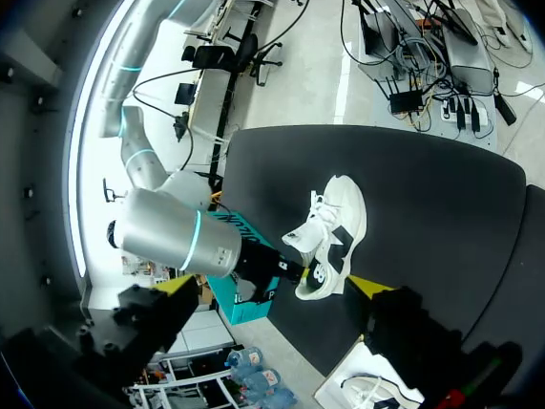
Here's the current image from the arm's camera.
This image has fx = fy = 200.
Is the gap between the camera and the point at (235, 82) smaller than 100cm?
No
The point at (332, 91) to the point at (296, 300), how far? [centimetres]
153.0cm
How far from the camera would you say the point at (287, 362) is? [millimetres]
1651mm
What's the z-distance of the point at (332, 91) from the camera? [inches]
55.1in
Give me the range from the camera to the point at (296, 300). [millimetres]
579mm
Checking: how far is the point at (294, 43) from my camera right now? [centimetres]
176.7cm
